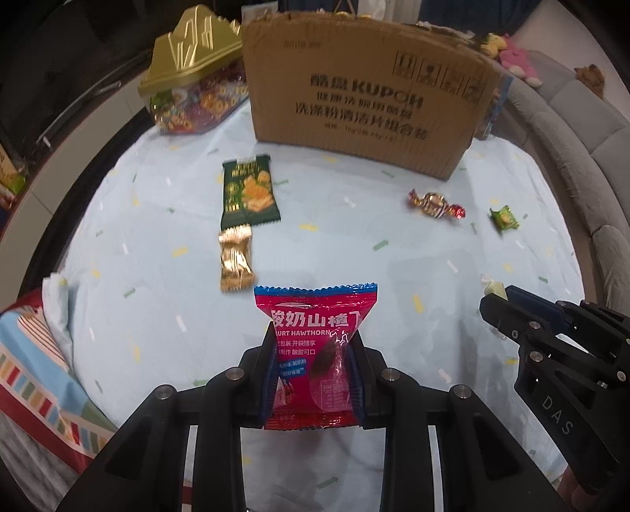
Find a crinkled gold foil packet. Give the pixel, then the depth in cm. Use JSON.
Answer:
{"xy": [235, 259], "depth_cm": 18.2}

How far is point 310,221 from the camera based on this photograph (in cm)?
20.8

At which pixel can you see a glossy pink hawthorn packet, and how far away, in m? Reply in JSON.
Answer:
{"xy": [315, 342], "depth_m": 0.095}

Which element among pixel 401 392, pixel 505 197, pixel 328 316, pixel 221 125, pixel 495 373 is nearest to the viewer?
pixel 401 392

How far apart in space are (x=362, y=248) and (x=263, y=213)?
0.090m

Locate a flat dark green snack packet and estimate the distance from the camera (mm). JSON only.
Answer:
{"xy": [249, 193], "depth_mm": 208}

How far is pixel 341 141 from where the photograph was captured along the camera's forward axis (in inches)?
9.14

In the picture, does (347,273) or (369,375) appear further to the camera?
(347,273)

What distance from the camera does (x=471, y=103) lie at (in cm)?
14.1

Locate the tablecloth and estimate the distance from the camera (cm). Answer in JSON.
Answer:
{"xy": [158, 275], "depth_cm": 18.3}

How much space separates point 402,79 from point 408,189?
0.115m

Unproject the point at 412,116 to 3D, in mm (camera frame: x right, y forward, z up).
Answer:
(93, 178, 140)

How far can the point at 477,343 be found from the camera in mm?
159

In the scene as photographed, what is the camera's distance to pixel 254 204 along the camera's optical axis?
204 mm

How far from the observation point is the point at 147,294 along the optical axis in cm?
17.5

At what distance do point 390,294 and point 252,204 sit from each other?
5.44 inches

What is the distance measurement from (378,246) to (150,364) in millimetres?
212

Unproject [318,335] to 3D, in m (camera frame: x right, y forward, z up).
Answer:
(0.002, 0.097, -0.028)

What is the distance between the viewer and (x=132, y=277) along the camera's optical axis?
0.596ft

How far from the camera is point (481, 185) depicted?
24.1 cm

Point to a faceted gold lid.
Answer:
[189,54]

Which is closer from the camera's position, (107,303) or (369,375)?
(369,375)
